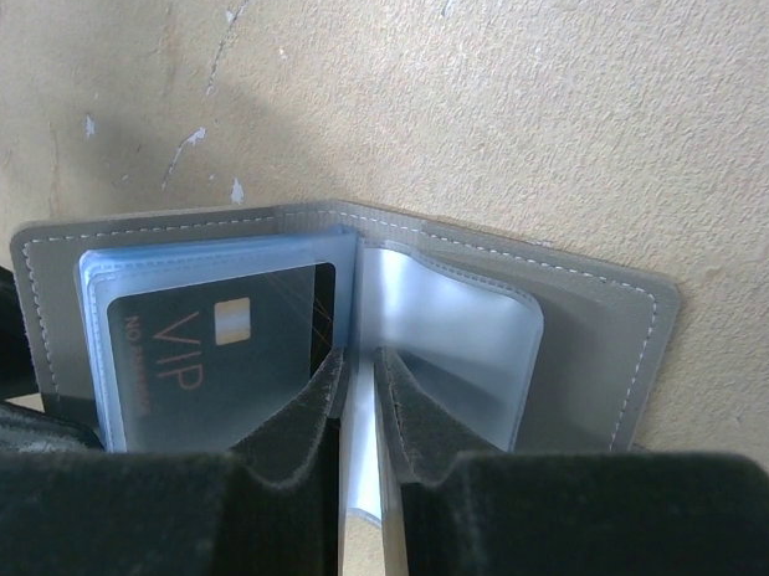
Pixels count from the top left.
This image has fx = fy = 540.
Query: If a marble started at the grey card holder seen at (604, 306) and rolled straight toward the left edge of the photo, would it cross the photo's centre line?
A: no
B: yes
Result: B
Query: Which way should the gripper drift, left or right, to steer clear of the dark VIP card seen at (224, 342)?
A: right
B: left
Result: A
